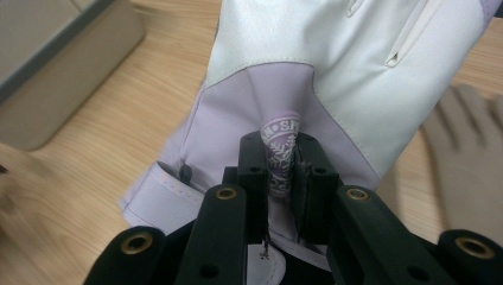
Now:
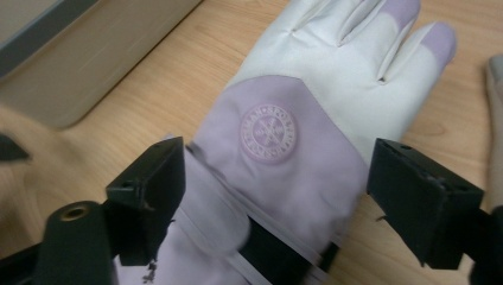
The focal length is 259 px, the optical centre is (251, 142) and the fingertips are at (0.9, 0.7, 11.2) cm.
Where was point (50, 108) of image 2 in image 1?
[22, 135]
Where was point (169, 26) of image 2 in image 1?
[113, 65]
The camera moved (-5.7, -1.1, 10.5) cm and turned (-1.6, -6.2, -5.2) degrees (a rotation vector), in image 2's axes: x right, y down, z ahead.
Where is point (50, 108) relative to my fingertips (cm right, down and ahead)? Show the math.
Same point in image 1: (22, 135)
Lens distortion: small
With the camera's turn undone = (22, 135) rotated by (1.6, 6.2, 5.2) degrees = (69, 111)
Shift in x = 69 - 50 = 19 px
Pixels from centre = 69 - 251 = -182 px
Depth = (focal length * move right - pixels from centre * move ahead) / shift = (259 * (-5.7) - (-182) * 10.5) / 19 = (-1476.3 - (-1911)) / 19 = 434.7 / 19 = 22.9 cm
Right of the camera ~ -17.9 cm
Down from the camera ~ -3.0 cm
Offset = (right, down, depth) - fingertips = (-17.9, -3.0, 22.9) - (0.9, 0.7, 11.2) = (-18.8, -3.7, 11.7) cm
Is that point where the fingertips would close? no
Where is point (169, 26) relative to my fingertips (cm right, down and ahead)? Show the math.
Same point in image 1: (113, 65)
Lens distortion: small
With the camera's turn undone = (113, 65) rotated by (1.6, 6.2, 5.2) degrees = (153, 50)
Shift in y = 50 - 26 = 24 px
Pixels from centre = 50 - 142 = -92 px
Depth = (focal length * move down - pixels from centre * move ahead) / shift = (259 * (-1.1) - (-92) * 10.5) / 24 = (-284.9 - (-966)) / 24 = 681.1 / 24 = 28.4 cm
Right of the camera = (x - centre x) * depth / focal length = (169 - 251) * 28.4 / 259 = -9.0 cm
Down from the camera = (y - centre y) * depth / focal length = (26 - 142) * 28.4 / 259 = -12.7 cm
Offset = (right, down, depth) - fingertips = (-9.0, -12.7, 28.4) - (0.9, 0.7, 11.2) = (-9.9, -13.4, 17.2) cm
Is that point where the fingertips would close? no
